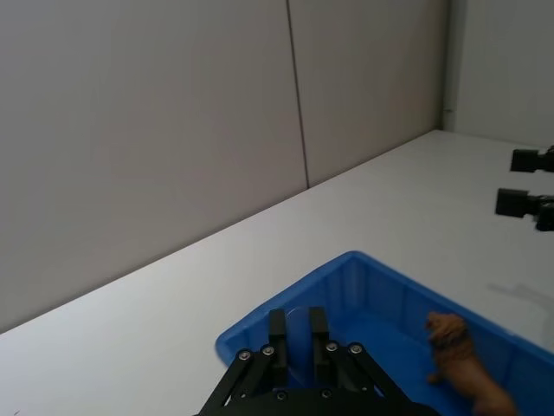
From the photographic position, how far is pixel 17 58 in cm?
35.1

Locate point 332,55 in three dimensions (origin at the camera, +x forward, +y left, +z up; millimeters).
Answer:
(608, -97, 264)

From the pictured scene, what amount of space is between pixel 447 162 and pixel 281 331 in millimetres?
657

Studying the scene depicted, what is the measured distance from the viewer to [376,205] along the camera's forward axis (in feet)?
1.901

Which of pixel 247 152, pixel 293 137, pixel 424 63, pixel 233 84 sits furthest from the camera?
pixel 424 63

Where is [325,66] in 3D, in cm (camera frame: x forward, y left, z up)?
(60.5, -8.3, 24.3)

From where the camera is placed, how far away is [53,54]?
36.8cm

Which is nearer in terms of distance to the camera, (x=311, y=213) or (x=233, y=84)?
(x=233, y=84)

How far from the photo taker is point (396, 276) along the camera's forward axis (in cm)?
32.1

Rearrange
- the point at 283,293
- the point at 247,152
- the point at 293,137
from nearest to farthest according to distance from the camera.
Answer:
the point at 283,293 < the point at 247,152 < the point at 293,137

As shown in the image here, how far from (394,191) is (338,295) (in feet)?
1.031

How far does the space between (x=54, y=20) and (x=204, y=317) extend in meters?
0.365

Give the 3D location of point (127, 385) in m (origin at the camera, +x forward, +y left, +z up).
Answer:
(0.332, 0.148, -0.179)

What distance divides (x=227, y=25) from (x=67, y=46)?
20.6cm

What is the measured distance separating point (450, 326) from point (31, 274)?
46.7 cm

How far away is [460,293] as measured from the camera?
1.258 ft

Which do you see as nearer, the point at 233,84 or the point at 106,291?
the point at 106,291

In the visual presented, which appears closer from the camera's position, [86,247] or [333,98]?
[86,247]

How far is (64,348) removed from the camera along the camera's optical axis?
0.381 meters

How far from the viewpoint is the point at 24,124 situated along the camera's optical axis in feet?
1.215

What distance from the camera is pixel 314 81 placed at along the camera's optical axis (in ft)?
1.974

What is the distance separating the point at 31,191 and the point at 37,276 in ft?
0.367

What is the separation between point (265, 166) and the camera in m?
0.593
